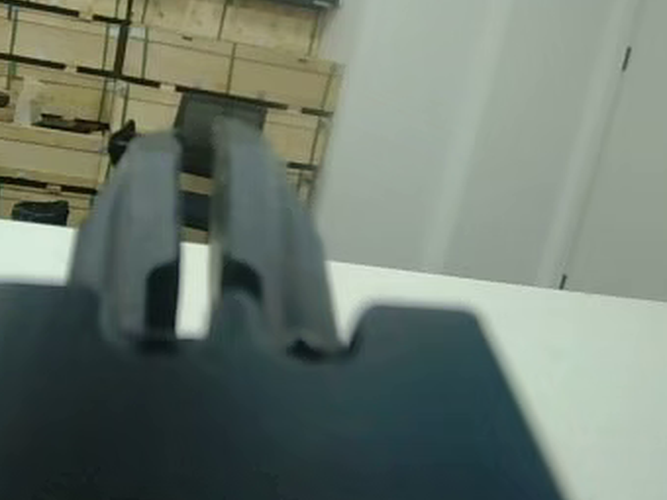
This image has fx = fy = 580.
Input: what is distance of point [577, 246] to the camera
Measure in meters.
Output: Depth: 2.75 m.
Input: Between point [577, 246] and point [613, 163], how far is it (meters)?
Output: I'd say 0.37 m.
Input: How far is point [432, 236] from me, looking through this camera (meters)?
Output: 2.86 m or so.
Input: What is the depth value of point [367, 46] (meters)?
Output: 2.57 m, roughly.
